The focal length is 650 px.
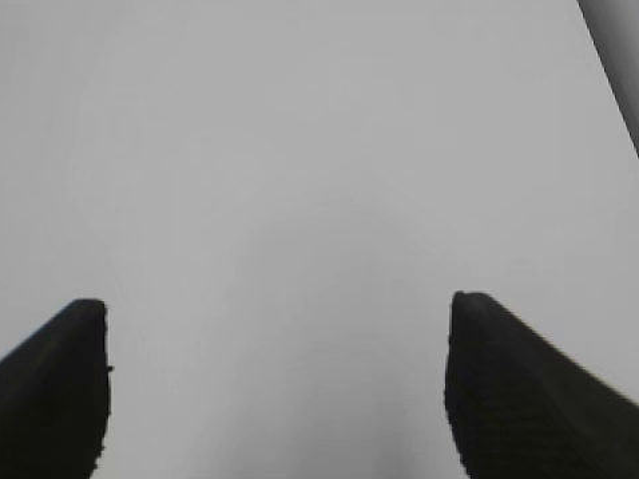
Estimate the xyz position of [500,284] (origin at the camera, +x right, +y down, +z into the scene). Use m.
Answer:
(0.115, 0.028, 0.425)

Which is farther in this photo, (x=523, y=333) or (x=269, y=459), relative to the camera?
(x=269, y=459)

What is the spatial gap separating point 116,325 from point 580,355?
10.82 inches

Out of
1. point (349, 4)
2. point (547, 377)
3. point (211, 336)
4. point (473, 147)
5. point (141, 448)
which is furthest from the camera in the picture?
point (349, 4)

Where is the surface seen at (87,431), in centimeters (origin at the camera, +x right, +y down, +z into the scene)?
(-3.8, 3.1, 10.7)

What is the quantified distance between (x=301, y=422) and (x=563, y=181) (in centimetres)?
25.8

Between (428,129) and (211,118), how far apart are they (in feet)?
0.533

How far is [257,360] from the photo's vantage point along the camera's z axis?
38.1 cm

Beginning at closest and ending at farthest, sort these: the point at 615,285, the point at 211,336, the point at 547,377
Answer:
the point at 547,377, the point at 211,336, the point at 615,285

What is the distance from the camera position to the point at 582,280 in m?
0.432

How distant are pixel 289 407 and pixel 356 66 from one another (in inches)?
11.23

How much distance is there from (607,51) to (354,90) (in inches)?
9.87

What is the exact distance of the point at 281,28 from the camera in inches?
21.48

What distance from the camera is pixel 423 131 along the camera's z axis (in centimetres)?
49.2

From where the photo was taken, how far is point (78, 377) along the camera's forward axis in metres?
0.102

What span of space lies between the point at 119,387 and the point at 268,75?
26.7 cm

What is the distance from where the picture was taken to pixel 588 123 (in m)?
0.512

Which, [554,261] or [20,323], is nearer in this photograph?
[20,323]

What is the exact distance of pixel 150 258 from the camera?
411mm

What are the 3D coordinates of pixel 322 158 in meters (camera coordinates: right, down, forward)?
(0.002, -0.058, 0.469)

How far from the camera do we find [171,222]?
0.427 meters

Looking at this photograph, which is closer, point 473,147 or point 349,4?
point 473,147

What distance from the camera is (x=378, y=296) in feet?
1.350
